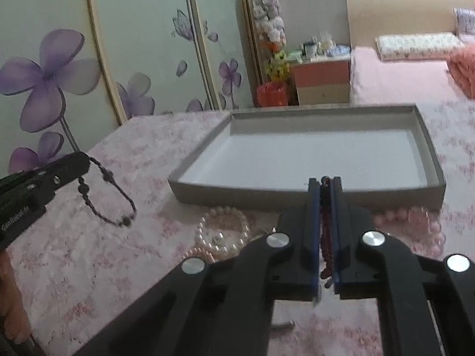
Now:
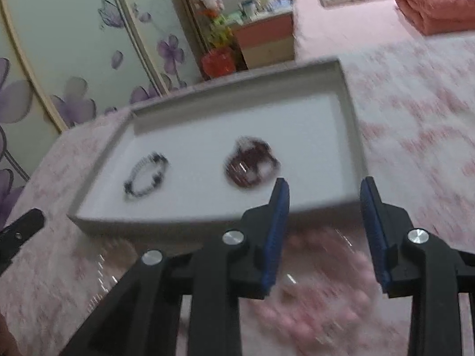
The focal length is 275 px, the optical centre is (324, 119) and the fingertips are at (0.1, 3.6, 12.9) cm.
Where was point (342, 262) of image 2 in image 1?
[422, 228]
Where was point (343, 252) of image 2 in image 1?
[422, 223]
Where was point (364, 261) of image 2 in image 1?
[437, 227]
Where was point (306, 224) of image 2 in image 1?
[400, 202]
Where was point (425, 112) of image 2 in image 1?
[474, 150]
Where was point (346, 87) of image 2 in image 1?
[422, 125]
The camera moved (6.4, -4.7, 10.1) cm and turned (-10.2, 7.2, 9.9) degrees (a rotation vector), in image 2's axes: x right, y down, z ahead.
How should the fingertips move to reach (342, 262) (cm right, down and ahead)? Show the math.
In image 1: (422, 228)
Lens distortion: noticeable, but triangulation still works here
Without the rotation = (422, 228) rotated by (10.2, -7.2, -9.9) degrees = (393, 158)
Shift in y = 158 - 262 = -104 px
Pixels from centre = 158 - 119 = 39 px
Depth = (focal length × move down - pixels from centre × move ahead) / shift = (275 × (-4.7) - 39 × 10.1) / (-104) = (-1292.5 - 393.9) / (-104) = -1686.4 / (-104) = 16.2 cm
Right of the camera ≈ 1.2 cm
Down from the camera ≈ 9.3 cm
From the fingertips = (right, down, depth) - fingertips = (1.2, 9.3, 16.2) - (0.1, 3.6, 12.9) = (1.1, 5.7, 3.3) cm
If I closed now, would that point be between the fingertips? no
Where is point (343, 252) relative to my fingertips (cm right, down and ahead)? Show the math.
In image 1: (422, 223)
Lens distortion: noticeable, but triangulation still works here
Without the rotation = (422, 223) rotated by (10.2, -7.2, -9.9) degrees = (392, 154)
Shift in y = 154 - 252 = -98 px
Pixels from centre = 154 - 119 = 35 px
Depth = (focal length × move down - pixels from centre × move ahead) / shift = (275 × (-4.7) - 35 × 10.1) / (-98) = (-1292.5 - 353.5) / (-98) = -1646 / (-98) = 16.8 cm
Right of the camera ≈ 1.3 cm
Down from the camera ≈ 8.9 cm
From the fingertips = (right, down, depth) - fingertips = (1.3, 8.9, 16.8) - (0.1, 3.6, 12.9) = (1.2, 5.3, 3.9) cm
If I closed now, would that point be between the fingertips? no
